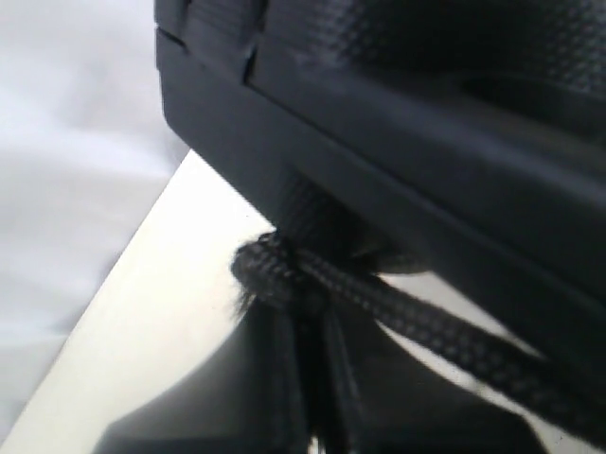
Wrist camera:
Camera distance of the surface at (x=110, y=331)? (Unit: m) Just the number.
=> 0.439
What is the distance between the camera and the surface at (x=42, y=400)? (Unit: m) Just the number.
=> 0.471
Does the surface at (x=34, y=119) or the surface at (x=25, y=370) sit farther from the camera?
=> surface at (x=25, y=370)
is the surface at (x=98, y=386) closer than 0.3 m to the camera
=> no
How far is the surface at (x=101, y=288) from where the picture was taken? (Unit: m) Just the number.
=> 0.475
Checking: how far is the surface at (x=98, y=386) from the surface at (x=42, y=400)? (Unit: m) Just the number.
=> 0.099
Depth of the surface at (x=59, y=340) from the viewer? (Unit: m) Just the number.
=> 0.470
